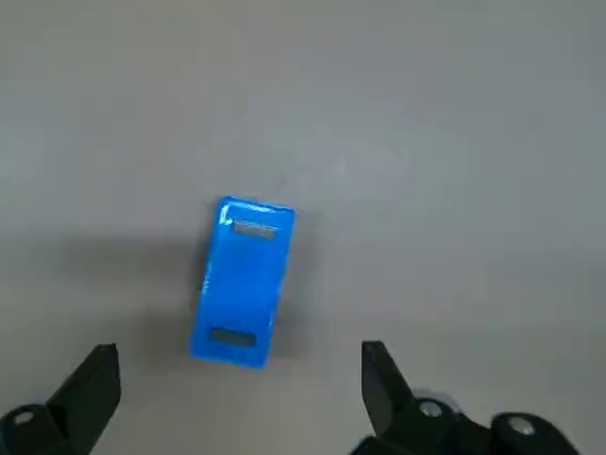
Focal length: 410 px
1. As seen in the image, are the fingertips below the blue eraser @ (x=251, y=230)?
yes
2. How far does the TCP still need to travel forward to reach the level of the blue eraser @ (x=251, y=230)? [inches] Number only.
4.6
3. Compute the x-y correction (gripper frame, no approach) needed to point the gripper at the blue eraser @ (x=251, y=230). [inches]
left by 0.1 / up by 0.9
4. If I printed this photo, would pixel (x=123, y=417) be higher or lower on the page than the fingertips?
lower
